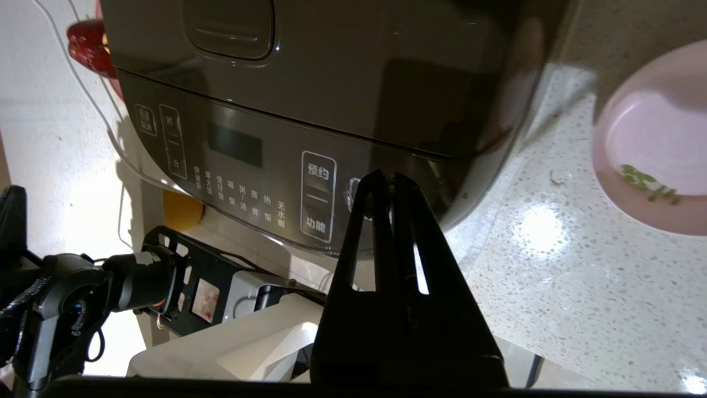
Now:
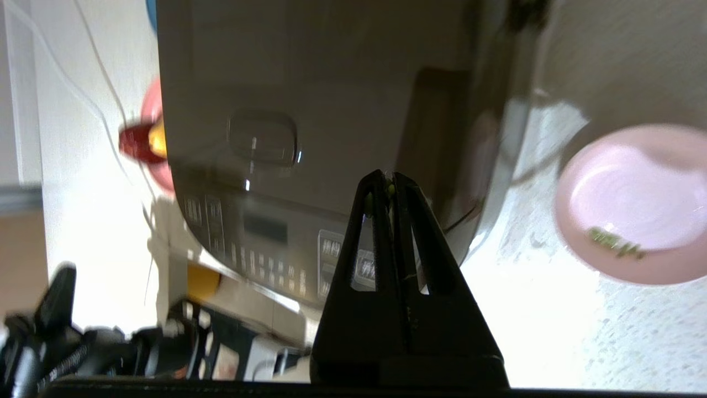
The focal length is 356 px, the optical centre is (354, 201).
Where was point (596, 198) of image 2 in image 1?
[635, 132]
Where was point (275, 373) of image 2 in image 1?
[256, 309]
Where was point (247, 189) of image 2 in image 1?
[212, 96]
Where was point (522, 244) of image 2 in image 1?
[537, 183]
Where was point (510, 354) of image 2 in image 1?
[509, 299]
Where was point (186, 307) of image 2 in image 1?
[162, 238]
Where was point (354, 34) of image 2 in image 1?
out of view
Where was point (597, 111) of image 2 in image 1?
[660, 20]
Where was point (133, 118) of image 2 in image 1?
[86, 19]
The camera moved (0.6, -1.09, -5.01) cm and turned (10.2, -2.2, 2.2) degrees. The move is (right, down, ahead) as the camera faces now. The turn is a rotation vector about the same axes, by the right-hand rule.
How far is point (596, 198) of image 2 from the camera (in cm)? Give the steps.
Same point in image 1: (635, 132)
Lens distortion: small
Without the rotation = (635, 132) rotated by (-10.2, 2.2, -2.2) degrees = (650, 184)
Parallax in x = 650 - 596 = 54 px
Pixels from centre = 650 - 354 = 296 px
Depth = (focal length * move right - pixels from centre * move ahead) / parallax = (356 * 0.6 - 296 * (-5.01)) / 54 = (213.6 - (-1482.96)) / 54 = 1696.56 / 54 = 31.4 cm
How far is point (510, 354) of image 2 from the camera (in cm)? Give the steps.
Same point in image 1: (509, 299)
Lens distortion: small
Without the rotation = (509, 299) rotated by (-10.2, 2.2, -2.2) degrees = (542, 367)
Parallax in x = 542 - 510 = 32 px
Pixels from centre = 542 - 354 = 188 px
Depth = (focal length * move right - pixels from centre * move ahead) / parallax = (356 * 0.6 - 188 * (-5.01)) / 32 = (213.6 - (-941.88)) / 32 = 1155.48 / 32 = 36.1 cm
